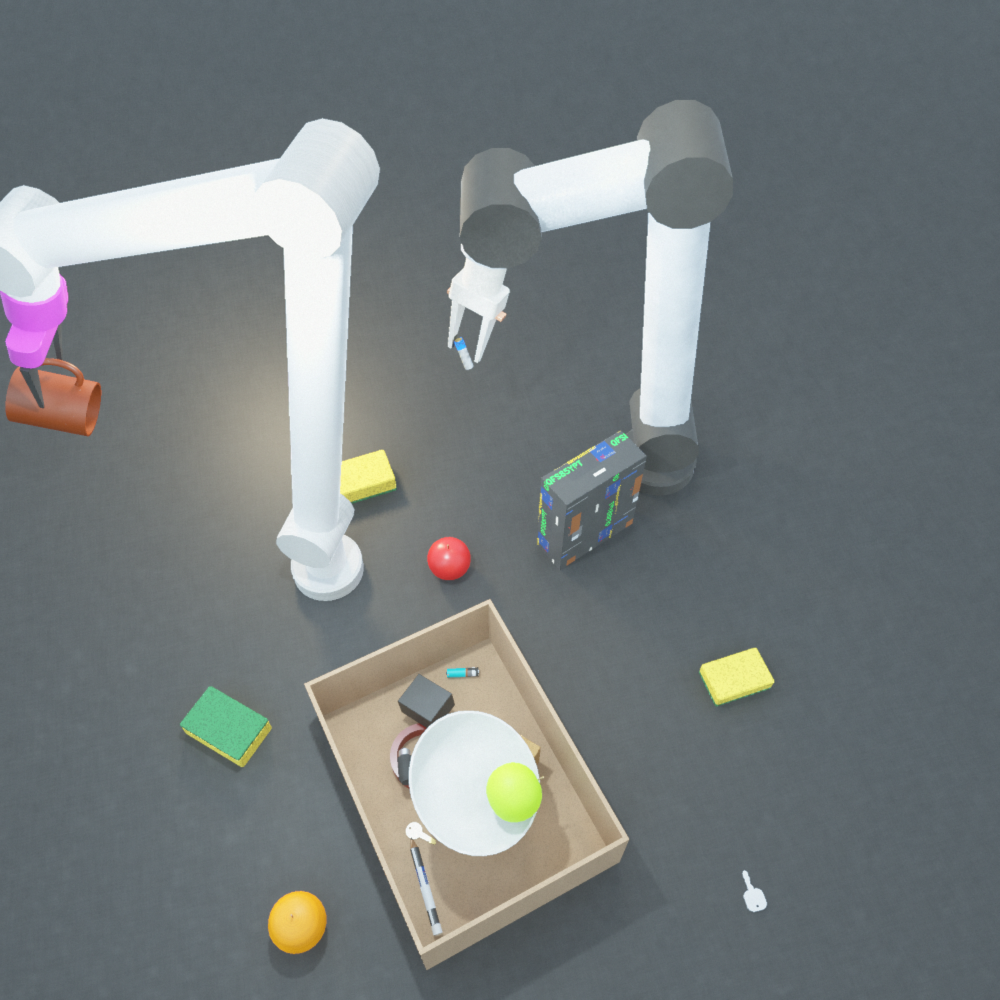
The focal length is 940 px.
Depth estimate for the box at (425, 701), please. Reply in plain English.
About 1.39m from the camera.

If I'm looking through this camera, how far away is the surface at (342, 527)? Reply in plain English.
It's about 1.47m away.

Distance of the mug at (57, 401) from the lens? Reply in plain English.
1.38m from the camera.

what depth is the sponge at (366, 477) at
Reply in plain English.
Somewhere near 1.66m.

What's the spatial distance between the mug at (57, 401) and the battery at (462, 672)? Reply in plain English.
Just about 0.73m.

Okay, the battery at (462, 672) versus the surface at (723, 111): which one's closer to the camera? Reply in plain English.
I'd say the battery at (462, 672).

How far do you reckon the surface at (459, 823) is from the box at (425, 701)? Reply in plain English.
Best guess: 0.19m.

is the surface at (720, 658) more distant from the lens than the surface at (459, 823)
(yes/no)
yes

